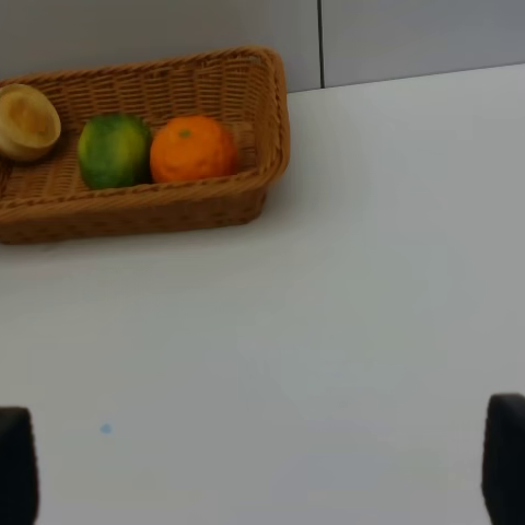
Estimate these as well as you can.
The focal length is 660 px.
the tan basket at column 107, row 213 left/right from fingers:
11 centimeters to the left
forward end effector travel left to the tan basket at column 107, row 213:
40 centimeters
